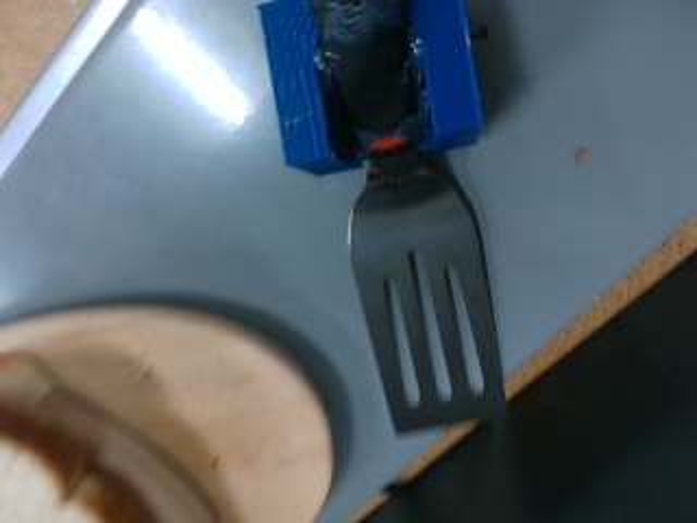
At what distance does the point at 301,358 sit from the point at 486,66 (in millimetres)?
116

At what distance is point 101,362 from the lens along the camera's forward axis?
0.722ft

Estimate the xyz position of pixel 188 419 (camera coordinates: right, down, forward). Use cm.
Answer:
(-5.7, 5.4, 22.6)

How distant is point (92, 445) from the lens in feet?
0.680

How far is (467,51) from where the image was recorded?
6.12 inches

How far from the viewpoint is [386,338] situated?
0.748 feet

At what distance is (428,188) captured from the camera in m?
0.206

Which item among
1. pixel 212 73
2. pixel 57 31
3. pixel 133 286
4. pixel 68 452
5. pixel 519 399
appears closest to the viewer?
pixel 68 452

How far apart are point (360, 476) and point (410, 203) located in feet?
0.360

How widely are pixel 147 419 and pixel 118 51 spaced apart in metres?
0.120

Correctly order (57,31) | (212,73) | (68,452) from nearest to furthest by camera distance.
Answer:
(68,452) < (212,73) < (57,31)

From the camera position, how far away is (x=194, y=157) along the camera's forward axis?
21.6 centimetres

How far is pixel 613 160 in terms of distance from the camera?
8.28 inches

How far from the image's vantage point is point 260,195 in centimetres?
21.8

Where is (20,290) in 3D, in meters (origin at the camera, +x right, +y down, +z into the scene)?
(-0.118, 0.011, 0.233)

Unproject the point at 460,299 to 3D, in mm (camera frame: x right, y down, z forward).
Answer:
(34, 14, 223)

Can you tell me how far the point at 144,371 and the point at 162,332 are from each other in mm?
16

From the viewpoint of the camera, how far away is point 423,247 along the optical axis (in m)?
0.214

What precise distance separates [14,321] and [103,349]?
0.042 metres

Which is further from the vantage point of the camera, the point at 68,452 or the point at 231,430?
the point at 231,430

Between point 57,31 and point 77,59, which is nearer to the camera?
point 77,59

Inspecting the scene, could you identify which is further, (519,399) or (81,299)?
(519,399)

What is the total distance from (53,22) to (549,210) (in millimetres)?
376
